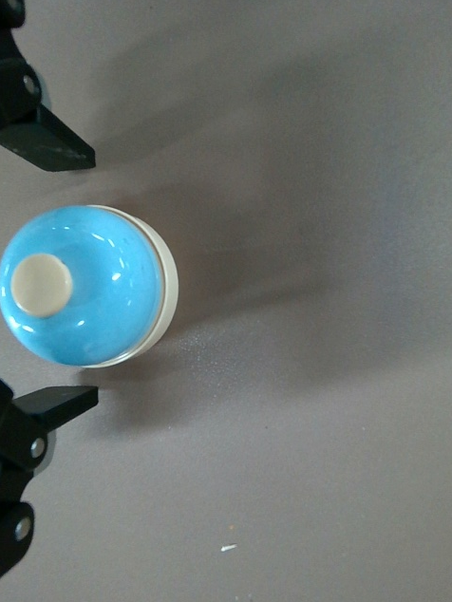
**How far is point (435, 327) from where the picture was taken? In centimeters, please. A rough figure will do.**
Approx. 13 centimetres.

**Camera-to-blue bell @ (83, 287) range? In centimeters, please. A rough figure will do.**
Approx. 11 centimetres.

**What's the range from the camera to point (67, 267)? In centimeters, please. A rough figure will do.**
Approx. 11 centimetres.

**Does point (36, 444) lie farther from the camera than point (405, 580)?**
Nope.

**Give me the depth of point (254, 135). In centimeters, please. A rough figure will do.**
Approx. 14 centimetres.

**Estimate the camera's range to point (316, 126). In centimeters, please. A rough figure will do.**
Approx. 14 centimetres.

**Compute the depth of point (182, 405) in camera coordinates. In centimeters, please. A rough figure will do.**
Approx. 15 centimetres.

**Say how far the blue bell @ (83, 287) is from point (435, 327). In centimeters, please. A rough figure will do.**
Approx. 12 centimetres.

